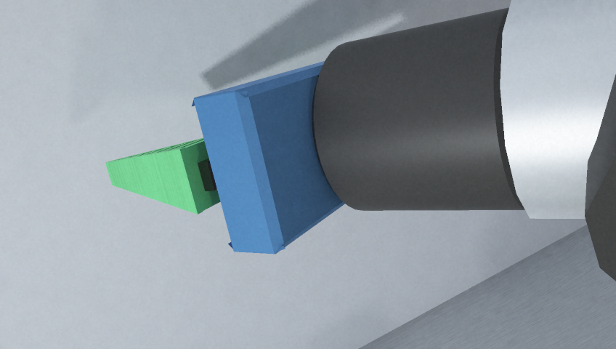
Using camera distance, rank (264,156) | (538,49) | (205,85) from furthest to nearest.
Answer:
(205,85) → (264,156) → (538,49)

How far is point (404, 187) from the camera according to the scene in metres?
0.19

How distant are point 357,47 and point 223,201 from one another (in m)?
0.08

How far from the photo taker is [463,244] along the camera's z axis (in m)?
0.51

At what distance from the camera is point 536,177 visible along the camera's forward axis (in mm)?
161

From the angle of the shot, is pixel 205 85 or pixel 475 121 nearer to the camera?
pixel 475 121

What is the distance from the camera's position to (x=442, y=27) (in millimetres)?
188

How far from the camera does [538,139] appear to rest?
0.15 meters

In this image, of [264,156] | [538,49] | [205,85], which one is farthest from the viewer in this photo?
[205,85]

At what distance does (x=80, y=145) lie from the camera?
314mm

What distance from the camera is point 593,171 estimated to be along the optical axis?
0.463 ft

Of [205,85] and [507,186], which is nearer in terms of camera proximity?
[507,186]

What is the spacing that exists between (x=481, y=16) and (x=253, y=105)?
8.2cm

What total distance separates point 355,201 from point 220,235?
0.20 meters

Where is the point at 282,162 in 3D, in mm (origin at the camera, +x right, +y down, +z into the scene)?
(-9, -4, 189)

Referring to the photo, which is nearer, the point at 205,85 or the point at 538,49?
the point at 538,49

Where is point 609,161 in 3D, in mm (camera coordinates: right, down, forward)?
(70, -3, 127)

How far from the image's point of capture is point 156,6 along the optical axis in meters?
0.28

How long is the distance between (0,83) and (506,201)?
25.0 centimetres

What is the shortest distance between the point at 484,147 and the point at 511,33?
0.113ft

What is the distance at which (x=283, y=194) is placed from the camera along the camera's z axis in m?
0.19

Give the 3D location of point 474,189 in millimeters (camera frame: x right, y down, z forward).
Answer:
(55, 5, 179)

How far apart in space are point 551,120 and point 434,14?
0.22 meters
